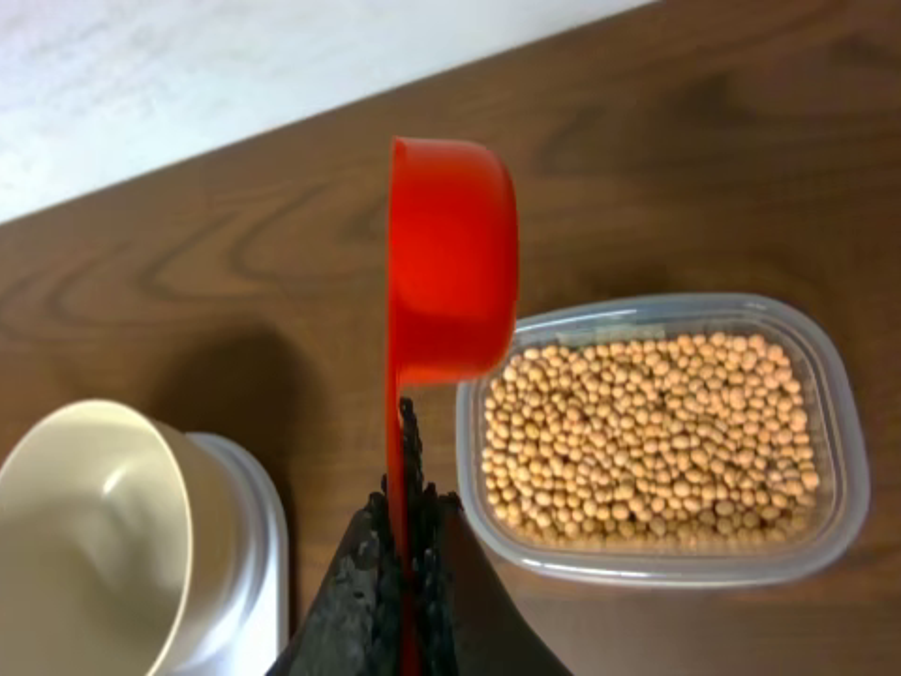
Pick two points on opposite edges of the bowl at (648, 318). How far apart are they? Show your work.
Physical size: about 12.2 cm
Edges: (662, 295), (662, 586)
Size in the image = 586 - 295 = 291 px
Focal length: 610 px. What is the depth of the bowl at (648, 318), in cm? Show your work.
Distance from the camera = focal length * physical size / size in the image = 610 * 12.2 / 291 = 25.6 cm
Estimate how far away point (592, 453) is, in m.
0.275
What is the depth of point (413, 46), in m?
0.413
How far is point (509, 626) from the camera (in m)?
0.062
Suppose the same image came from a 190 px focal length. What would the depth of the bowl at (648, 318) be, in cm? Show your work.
Distance from the camera = focal length * physical size / size in the image = 190 * 12.2 / 291 = 8.0 cm
